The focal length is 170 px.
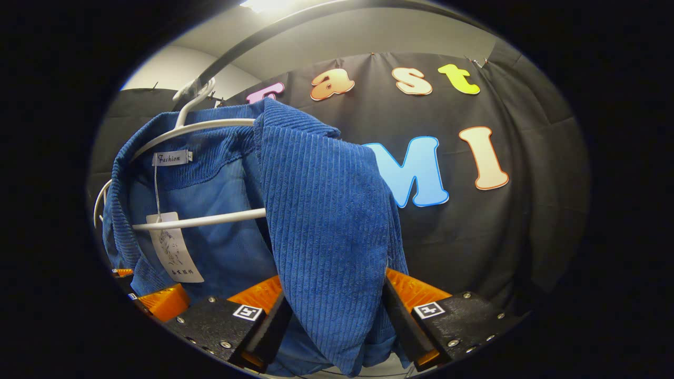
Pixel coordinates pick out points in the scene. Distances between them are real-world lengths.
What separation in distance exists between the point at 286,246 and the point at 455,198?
2.015 ft

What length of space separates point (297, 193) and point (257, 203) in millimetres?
70

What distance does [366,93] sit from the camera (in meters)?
0.630

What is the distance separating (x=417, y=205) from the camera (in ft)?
1.816

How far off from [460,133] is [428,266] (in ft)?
1.957

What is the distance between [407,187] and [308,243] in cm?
55.2

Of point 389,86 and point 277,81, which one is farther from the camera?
point 277,81

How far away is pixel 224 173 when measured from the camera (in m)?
0.128

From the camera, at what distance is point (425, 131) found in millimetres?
549

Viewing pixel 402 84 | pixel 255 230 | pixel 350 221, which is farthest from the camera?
pixel 402 84

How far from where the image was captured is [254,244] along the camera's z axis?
0.132 m

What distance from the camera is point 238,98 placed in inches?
31.84

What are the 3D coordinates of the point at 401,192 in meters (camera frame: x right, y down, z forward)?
(0.227, -0.005, 0.576)

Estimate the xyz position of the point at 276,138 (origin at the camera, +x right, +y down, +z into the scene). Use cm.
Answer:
(-3.8, -3.9, 9.4)

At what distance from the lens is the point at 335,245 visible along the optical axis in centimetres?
9.0

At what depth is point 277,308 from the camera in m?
0.066

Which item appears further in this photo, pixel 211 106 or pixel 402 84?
pixel 211 106

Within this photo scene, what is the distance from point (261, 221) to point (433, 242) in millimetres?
591

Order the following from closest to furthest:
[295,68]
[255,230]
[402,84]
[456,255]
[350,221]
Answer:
[350,221] < [255,230] < [456,255] < [402,84] < [295,68]

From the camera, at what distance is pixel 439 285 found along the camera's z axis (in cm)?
47.8

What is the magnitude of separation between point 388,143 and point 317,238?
60.1 cm

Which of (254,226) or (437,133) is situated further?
(437,133)

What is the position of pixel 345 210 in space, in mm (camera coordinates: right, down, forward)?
(4, 11, 94)
